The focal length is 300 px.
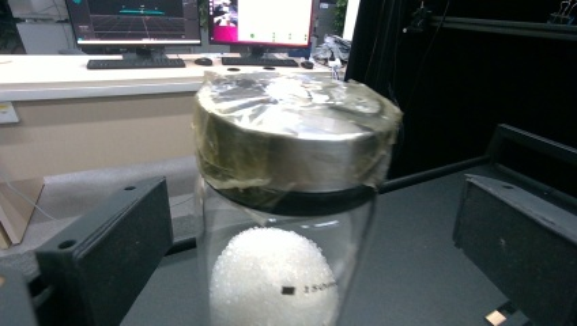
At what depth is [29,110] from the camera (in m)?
1.16

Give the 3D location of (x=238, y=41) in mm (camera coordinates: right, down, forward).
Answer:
(-300, -739, 1782)

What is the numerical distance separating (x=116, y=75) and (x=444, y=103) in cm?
141.5

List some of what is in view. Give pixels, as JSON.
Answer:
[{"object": "glass jar", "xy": [285, 223]}, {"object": "foil-wrapped metal lid", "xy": [297, 136]}]

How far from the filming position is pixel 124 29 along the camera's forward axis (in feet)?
5.17

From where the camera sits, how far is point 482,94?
103.4 cm

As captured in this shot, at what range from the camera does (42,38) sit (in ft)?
9.17

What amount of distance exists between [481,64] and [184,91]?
1219 millimetres

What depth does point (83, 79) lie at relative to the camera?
1233 millimetres

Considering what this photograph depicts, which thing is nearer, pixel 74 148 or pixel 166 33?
pixel 74 148

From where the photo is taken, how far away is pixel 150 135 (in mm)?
1415

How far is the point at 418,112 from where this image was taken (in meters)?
1.28

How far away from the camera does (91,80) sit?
1.23m

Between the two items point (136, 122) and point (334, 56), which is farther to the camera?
point (334, 56)

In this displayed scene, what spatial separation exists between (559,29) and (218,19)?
4.996 ft

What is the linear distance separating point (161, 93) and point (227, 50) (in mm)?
717

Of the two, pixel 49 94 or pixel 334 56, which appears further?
pixel 334 56

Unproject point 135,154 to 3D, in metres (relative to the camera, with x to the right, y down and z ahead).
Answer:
(-0.741, -0.045, 1.426)
